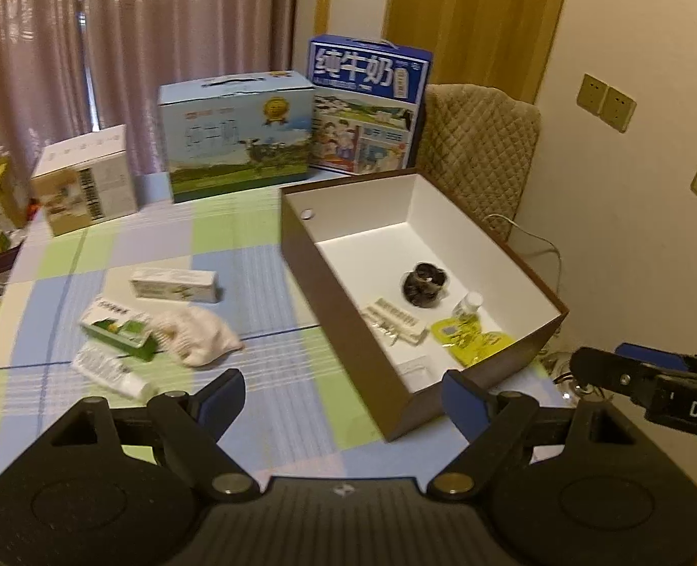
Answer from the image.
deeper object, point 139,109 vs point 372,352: point 139,109
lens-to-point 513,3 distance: 66.0 cm
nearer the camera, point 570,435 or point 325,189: point 570,435
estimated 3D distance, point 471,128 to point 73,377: 94.2 cm
